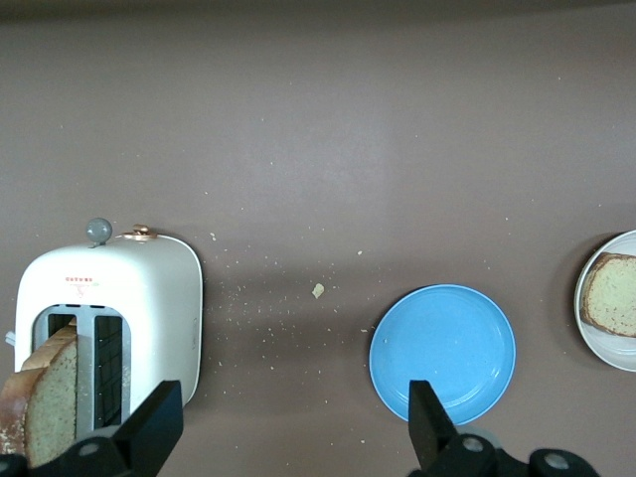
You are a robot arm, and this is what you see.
> Estimate depth: the point at (214,218).
a) 9.1 inches
b) 19.9 inches
b)
> Please report the distance between the lens and the point at (533,296).
a) 21.0 inches
b) 42.4 inches
a)
> How far is the point at (470,133) located from the point at (286,79)?
a) 4.8 inches
b) 9.9 inches
b)
> I need the actual distance from the point at (302,444) to the point at (533,296), not the on-screen one.
a) 26.7 inches
b) 8.5 inches
c) 15.1 inches
c)
> From the point at (420,420), how far is the point at (214,218)?
a) 29.8 inches
b) 9.3 inches
c) 53.2 inches
d) 16.7 inches
d)
> From this vantage point, how far off is the point at (470,133)?
a) 9.5 inches
b) 20.1 inches
c) 4.5 inches
b)
> What's the camera depth reading for the point at (286,79)?
a) 4.2 inches
b) 19.4 inches
c) 11.7 inches
d) 7.0 inches
b)
